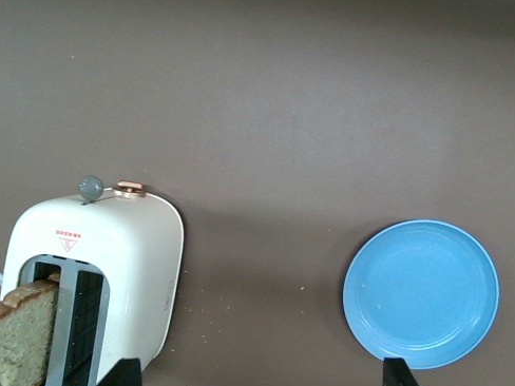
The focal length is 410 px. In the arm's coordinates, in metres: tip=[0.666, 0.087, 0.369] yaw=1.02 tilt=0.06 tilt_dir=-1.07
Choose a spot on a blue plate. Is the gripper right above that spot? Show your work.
Blue plate: at (422, 293)
Where the gripper would land: (290, 219)
Offset right in the picture ≈ 0.173 m
Offset up in the picture ≈ -0.100 m
Picture right, in the arm's axes = (cos(yaw), sin(yaw)) = (cos(1.02), sin(1.02)) = (0.523, 0.852)
Picture up, in the arm's axes = (-sin(yaw), cos(yaw)) = (-0.852, 0.523)
Move = offset right × picture right + offset up × picture up = 0.173 × (0.523, 0.852) + (-0.100) × (-0.852, 0.523) = (0.176, 0.095) m
Target = tip + move = (0.666, 0.087) + (0.176, 0.095) = (0.842, 0.182) m
Length of the move = √(0.176² + 0.095²) = 0.200 m
Lined up (within 0.02 m)? 0.200 ≥ 0.02, so no
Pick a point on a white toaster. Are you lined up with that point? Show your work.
White toaster: at (127, 259)
Where the gripper would land: (290, 219)
Offset right in the picture ≈ -0.149 m
Offset up in the picture ≈ -0.010 m
Picture right, in the arm's axes = (cos(yaw), sin(yaw)) = (cos(1.02), sin(1.02)) = (0.523, 0.852)
Picture up, in the arm's axes = (-sin(yaw), cos(yaw)) = (-0.852, 0.523)
Move = offset right × picture right + offset up × picture up = -0.149 × (0.523, 0.852) + (-0.010) × (-0.852, 0.523) = (-0.069, -0.132) m
Target = tip + move = (0.666, 0.087) + (-0.069, -0.132) = (0.597, -0.045) m
Length of the move = √((-0.069)² + (-0.132)²) = 0.149 m
Lined up (within 0.02 m)? 0.149 ≥ 0.02, so no
